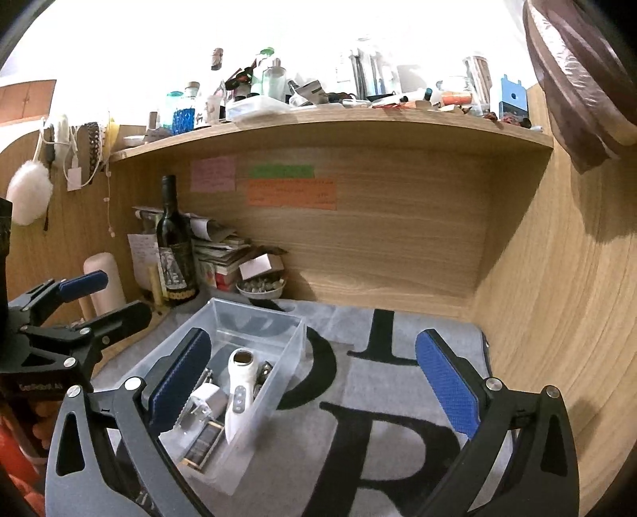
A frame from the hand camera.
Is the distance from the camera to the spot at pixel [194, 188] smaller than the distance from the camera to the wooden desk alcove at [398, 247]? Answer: no
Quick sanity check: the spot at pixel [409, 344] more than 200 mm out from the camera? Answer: yes
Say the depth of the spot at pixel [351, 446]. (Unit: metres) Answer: 0.217 m
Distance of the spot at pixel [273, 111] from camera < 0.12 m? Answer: no
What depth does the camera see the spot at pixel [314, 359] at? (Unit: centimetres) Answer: 36.1 cm
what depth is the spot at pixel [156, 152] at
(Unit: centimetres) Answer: 35.6 cm
